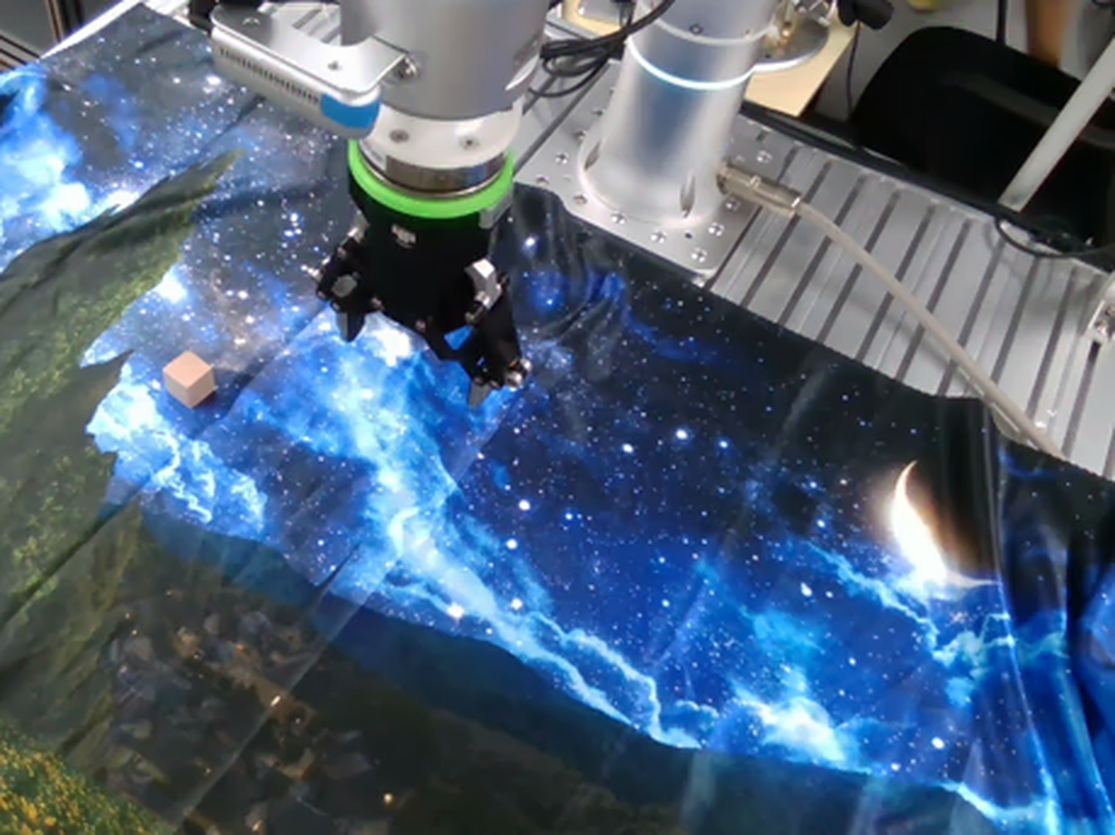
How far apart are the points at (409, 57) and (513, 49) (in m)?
0.048
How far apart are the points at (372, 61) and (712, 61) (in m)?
0.570
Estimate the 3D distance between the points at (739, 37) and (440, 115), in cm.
55.5
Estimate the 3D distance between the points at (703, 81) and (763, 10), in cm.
8.0
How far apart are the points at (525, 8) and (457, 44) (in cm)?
3.6
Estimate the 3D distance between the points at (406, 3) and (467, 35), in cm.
3.0
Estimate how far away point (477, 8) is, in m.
0.483
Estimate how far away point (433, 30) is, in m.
0.481
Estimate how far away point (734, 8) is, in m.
0.953
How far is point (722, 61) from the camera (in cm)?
99.7
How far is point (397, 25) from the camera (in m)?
0.484
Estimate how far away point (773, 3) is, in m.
0.973
